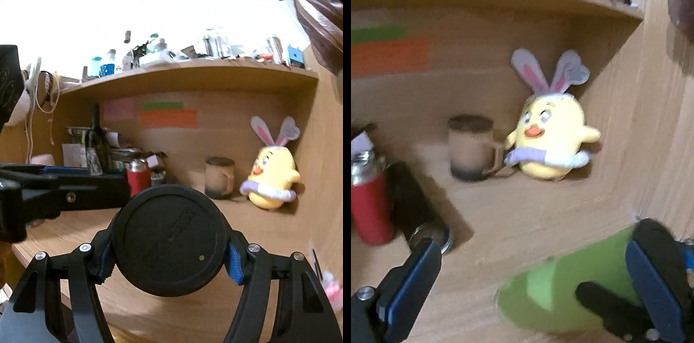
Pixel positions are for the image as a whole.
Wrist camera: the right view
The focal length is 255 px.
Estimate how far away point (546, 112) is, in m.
0.481
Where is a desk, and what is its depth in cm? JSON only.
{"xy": [526, 210], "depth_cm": 43.7}
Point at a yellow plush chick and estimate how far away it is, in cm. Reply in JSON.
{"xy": [550, 140], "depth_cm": 47.6}
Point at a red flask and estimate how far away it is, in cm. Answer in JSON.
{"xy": [366, 203], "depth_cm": 27.0}
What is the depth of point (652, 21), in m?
0.346
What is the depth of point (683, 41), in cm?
30.9
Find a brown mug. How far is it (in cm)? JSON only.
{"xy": [469, 149], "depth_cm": 45.9}
